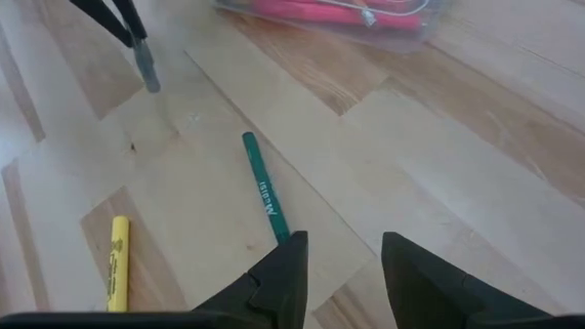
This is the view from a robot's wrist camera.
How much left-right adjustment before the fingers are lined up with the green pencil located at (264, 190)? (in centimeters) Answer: left: 4.1
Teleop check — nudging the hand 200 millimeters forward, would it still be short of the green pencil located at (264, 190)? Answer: No.
